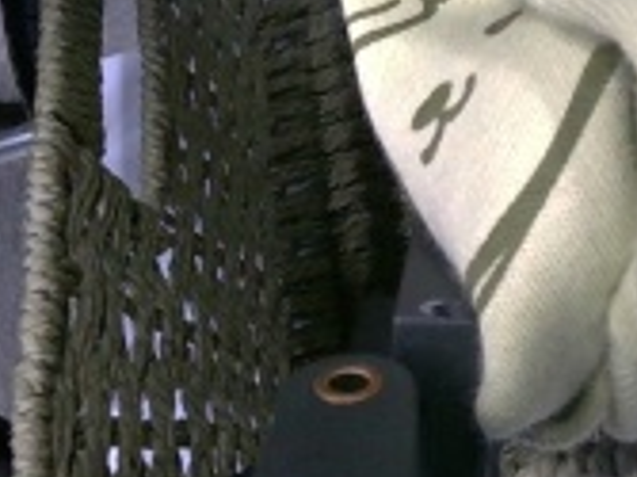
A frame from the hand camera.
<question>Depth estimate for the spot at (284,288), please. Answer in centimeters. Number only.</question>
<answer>28.0</answer>
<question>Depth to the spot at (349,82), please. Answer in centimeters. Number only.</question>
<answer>30.2</answer>
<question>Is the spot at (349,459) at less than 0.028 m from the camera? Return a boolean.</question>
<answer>false</answer>
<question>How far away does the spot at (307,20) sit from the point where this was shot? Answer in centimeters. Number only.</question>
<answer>31.9</answer>
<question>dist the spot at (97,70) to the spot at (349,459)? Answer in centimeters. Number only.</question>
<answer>16.0</answer>
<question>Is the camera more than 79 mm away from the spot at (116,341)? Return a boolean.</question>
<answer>true</answer>
